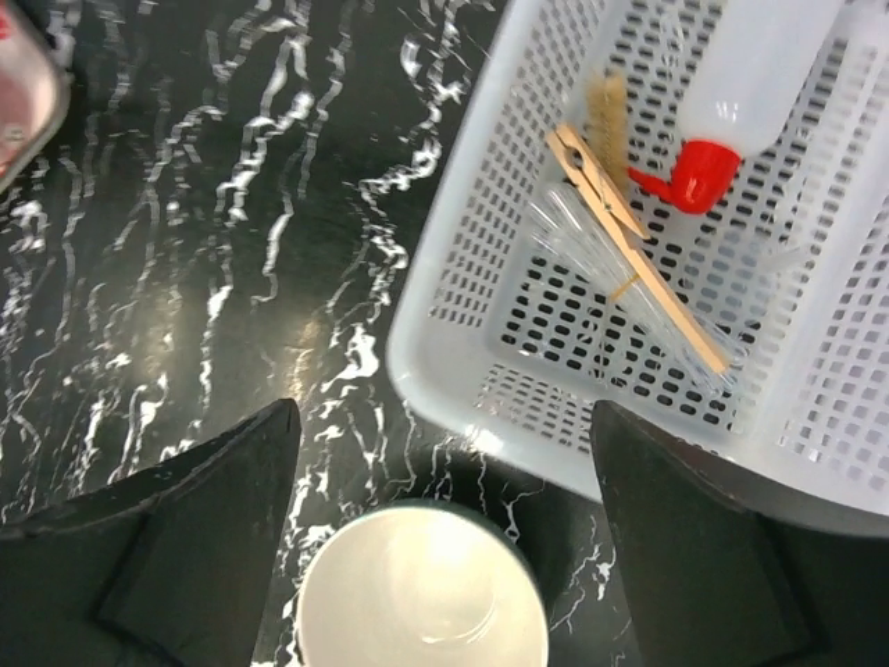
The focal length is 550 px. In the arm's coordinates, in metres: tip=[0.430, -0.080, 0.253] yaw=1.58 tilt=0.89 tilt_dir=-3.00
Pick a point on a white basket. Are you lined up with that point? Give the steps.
White basket: at (459, 348)
Spot straight below the gripper: (496, 374)
Error right in the picture ≈ -0.023 m
Error up in the picture ≈ 0.016 m
Picture right, in the arm's axes = (cos(yaw), sin(yaw)) = (cos(1.58), sin(1.58)) = (-0.009, 1.000)
Picture up, in the arm's axes = (-sin(yaw), cos(yaw)) = (-1.000, -0.009)
Move = error right × picture right + error up × picture up = -0.023 × (-0.009, 1.000) + 0.016 × (-1.000, -0.009) = (-0.016, -0.023) m
New position = tip + move = (0.430, -0.080) + (-0.016, -0.023) = (0.414, -0.103) m
Distance to move = √((-0.016)² + (-0.023)²) = 0.028 m
Lined up (within 0.02 m)? 0.028 ≥ 0.02, so no
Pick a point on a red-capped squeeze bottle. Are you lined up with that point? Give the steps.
Red-capped squeeze bottle: at (757, 84)
Spot straight below the gripper: (496, 374)
Error right in the picture ≈ 0.147 m
Error up in the picture ≈ 0.161 m
Picture right, in the arm's axes = (cos(yaw), sin(yaw)) = (cos(1.58), sin(1.58)) = (-0.009, 1.000)
Picture up, in the arm's axes = (-sin(yaw), cos(yaw)) = (-1.000, -0.009)
Move = error right × picture right + error up × picture up = 0.147 × (-0.009, 1.000) + 0.161 × (-1.000, -0.009) = (-0.162, 0.146) m
New position = tip + move = (0.430, -0.080) + (-0.162, 0.146) = (0.268, 0.066) m
Distance to move = √((-0.162)² + 0.146²) = 0.218 m
Lined up (within 0.02 m)? 0.218 ≥ 0.02, so no
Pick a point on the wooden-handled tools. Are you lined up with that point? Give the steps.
Wooden-handled tools: at (632, 250)
Spot straight below the gripper: (496, 374)
Error right in the picture ≈ 0.082 m
Error up in the picture ≈ 0.073 m
Picture right, in the arm's axes = (cos(yaw), sin(yaw)) = (cos(1.58), sin(1.58)) = (-0.009, 1.000)
Picture up, in the arm's axes = (-sin(yaw), cos(yaw)) = (-1.000, -0.009)
Move = error right × picture right + error up × picture up = 0.082 × (-0.009, 1.000) + 0.073 × (-1.000, -0.009) = (-0.074, 0.081) m
New position = tip + move = (0.430, -0.080) + (-0.074, 0.081) = (0.356, 0.001) m
Distance to move = √((-0.074)² + 0.081²) = 0.110 m
Lined up (within 0.02 m)? 0.110 ≥ 0.02, so no
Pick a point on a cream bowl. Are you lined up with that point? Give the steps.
Cream bowl: at (418, 591)
Spot straight below the gripper: (496, 374)
Error right in the picture ≈ -0.060 m
Error up in the picture ≈ -0.157 m
Picture right, in the arm's axes = (cos(yaw), sin(yaw)) = (cos(1.58), sin(1.58)) = (-0.009, 1.000)
Picture up, in the arm's axes = (-sin(yaw), cos(yaw)) = (-1.000, -0.009)
Move = error right × picture right + error up × picture up = -0.060 × (-0.009, 1.000) + (-0.157) × (-1.000, -0.009) = (0.158, -0.059) m
New position = tip + move = (0.430, -0.080) + (0.158, -0.059) = (0.588, -0.139) m
Distance to move = √(0.158² + (-0.059)²) = 0.169 m
Lined up (within 0.02 m)? 0.169 ≥ 0.02, so no
